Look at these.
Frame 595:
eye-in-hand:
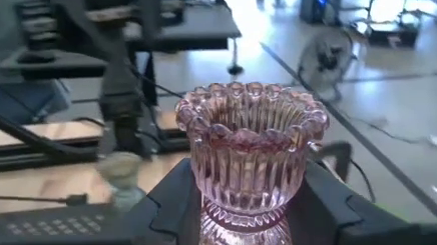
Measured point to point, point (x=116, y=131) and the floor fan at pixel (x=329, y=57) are two hundred forty-one centimetres apart.
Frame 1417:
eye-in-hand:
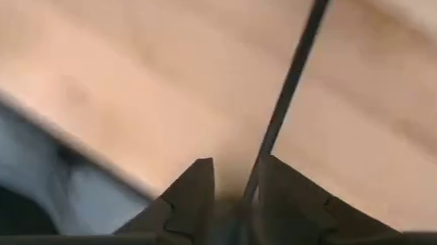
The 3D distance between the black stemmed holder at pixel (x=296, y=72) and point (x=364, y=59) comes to three centimetres.
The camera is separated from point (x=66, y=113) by twenty-five centimetres.
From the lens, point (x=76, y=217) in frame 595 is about thirty-seven centimetres away.
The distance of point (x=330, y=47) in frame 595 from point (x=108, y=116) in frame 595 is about two hundred forty-seven centimetres.
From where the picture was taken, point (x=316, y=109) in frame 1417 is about seventeen centimetres away.
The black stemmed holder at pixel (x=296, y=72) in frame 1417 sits sixteen centimetres from the camera.
